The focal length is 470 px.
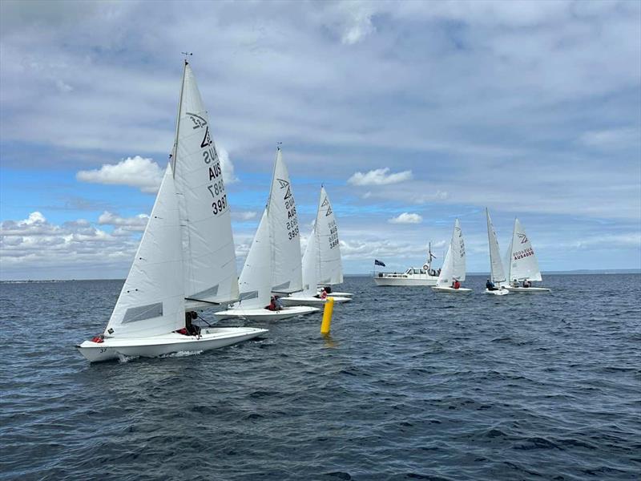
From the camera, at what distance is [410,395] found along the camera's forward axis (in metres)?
14.9

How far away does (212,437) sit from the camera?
11.5m

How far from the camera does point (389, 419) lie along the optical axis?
12578 millimetres

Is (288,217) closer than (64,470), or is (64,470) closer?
(64,470)

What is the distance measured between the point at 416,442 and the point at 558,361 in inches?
460

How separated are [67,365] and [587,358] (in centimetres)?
2239

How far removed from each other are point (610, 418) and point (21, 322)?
138 ft

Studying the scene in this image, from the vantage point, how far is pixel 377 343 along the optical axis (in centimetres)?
2492

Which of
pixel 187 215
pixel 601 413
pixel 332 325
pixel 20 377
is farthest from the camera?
pixel 332 325

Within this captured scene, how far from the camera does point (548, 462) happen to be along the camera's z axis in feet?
32.1

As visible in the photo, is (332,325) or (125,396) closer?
(125,396)

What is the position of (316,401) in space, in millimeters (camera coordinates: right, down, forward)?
(-109, 4871, 14367)

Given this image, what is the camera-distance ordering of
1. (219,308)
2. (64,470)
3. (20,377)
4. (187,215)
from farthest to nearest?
(219,308), (187,215), (20,377), (64,470)

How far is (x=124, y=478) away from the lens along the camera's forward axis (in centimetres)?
936

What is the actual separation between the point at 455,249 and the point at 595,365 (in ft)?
152

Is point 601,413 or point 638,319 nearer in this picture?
point 601,413

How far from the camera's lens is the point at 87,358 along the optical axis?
63.2 feet

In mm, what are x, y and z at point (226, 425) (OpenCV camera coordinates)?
(-2451, 4808, 12336)

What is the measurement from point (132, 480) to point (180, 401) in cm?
538

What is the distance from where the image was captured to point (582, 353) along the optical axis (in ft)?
71.6

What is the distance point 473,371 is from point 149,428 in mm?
11833

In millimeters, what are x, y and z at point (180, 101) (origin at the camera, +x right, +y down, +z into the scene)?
(-6459, -6422, 21891)

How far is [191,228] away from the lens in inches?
885
